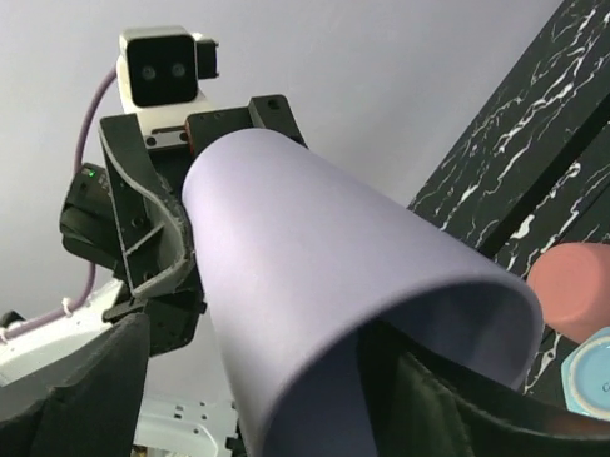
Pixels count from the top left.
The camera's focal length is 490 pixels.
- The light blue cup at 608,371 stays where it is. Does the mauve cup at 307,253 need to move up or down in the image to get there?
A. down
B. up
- A
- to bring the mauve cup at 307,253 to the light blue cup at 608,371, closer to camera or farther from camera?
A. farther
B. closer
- A
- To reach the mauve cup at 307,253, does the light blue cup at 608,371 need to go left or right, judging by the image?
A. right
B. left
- B
